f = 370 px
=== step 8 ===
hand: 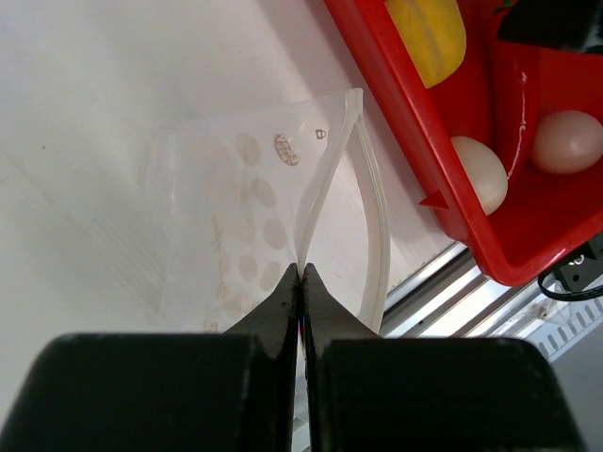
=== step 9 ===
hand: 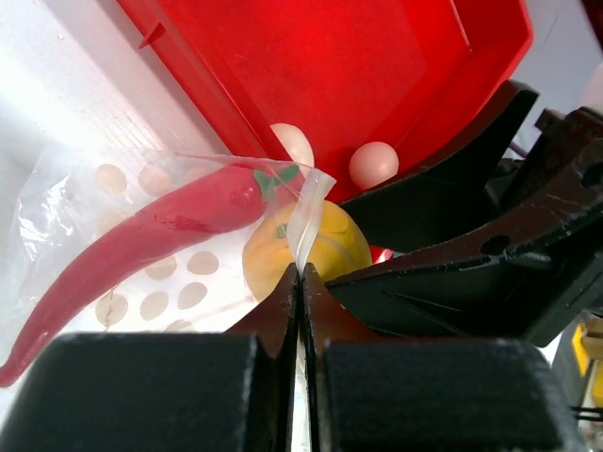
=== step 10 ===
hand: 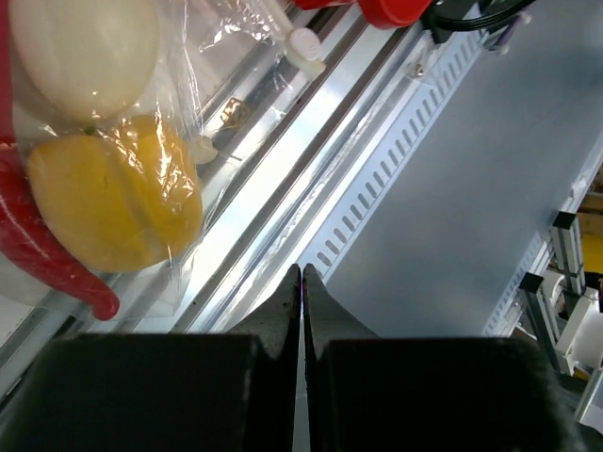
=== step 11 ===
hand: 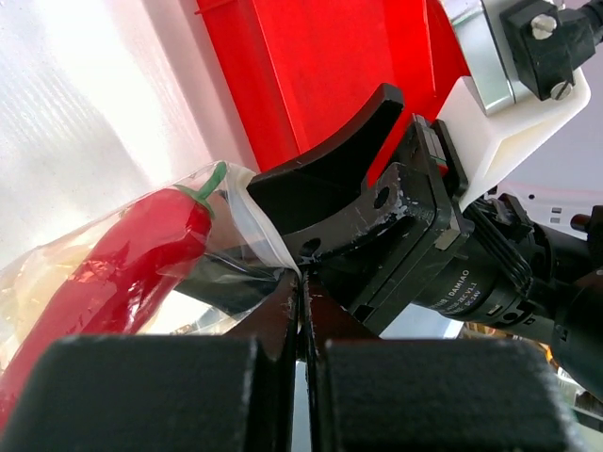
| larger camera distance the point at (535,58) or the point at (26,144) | point at (26,144) |
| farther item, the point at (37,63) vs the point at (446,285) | point at (37,63) |
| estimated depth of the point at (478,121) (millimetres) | 131 |
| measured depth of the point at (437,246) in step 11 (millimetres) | 127 |
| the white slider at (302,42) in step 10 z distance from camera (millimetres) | 168 |
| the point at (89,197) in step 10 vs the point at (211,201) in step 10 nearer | point at (89,197) in step 10 |
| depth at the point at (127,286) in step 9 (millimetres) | 256 |
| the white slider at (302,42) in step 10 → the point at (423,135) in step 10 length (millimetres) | 183 |
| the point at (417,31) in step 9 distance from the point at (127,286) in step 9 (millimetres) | 434 |
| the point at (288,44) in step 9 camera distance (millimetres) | 336 |
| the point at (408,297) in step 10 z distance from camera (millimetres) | 368 |
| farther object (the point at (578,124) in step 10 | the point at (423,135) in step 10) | point at (578,124) in step 10 |
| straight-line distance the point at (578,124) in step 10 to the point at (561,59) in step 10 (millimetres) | 152 |
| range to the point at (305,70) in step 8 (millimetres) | 262 |
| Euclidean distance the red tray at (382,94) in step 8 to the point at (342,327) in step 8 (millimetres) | 209 |
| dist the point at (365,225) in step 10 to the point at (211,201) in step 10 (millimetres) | 136 |
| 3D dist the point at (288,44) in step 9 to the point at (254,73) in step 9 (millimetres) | 50 |
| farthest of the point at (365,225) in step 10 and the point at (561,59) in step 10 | point at (561,59) in step 10 |
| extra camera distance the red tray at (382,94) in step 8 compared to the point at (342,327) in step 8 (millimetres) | 168 |
